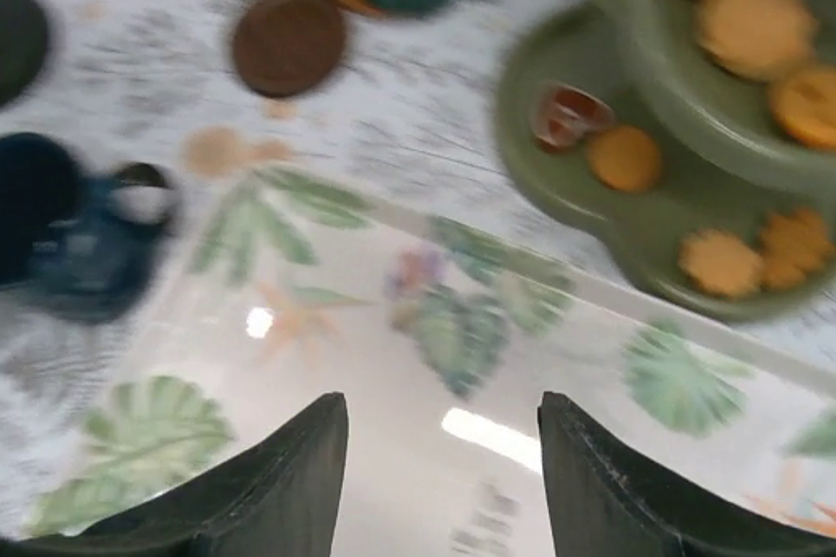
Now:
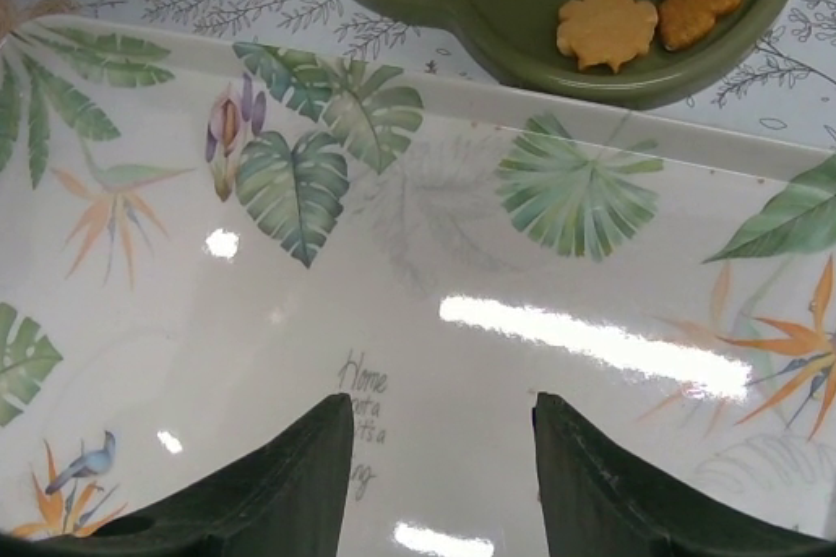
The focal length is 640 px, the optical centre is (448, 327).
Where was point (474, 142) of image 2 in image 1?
[609, 327]
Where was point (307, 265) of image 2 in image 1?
[461, 399]
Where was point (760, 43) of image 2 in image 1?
[830, 295]
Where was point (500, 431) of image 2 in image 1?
out of view
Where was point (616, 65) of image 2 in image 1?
[725, 292]
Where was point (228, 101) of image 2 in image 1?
[414, 255]
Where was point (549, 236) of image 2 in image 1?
[660, 412]
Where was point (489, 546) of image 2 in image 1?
out of view
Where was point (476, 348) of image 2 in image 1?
hidden
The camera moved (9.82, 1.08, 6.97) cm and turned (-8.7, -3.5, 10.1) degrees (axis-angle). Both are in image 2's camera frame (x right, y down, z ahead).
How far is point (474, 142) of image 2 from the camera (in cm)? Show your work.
In image 1: (609, 327)
Lens distortion: small
Without the rotation = (609, 327) rotated by (8.7, 3.5, -10.1) degrees = (643, 196)
Shift in x = 643 - 474 = 169 px
Pixels from centre = 643 - 448 = 195 px
Depth = (focal length * move right - pixels from centre * move ahead) / shift = (640 * 9.82 - 195 * 6.97) / 169 = (6284.8 - 1359.15) / 169 = 4925.65 / 169 = 29.1 cm
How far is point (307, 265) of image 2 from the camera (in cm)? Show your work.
In image 1: (461, 399)
Lens distortion: small
Without the rotation = (461, 399) rotated by (8.7, 3.5, -10.1) degrees = (504, 295)
Shift in x = 504 - 307 = 197 px
Pixels from centre = 504 - 448 = 56 px
Depth = (focal length * move right - pixels from centre * move ahead) / shift = (640 * 9.82 - 56 * 6.97) / 197 = (6284.8 - 390.32) / 197 = 5894.48 / 197 = 29.9 cm
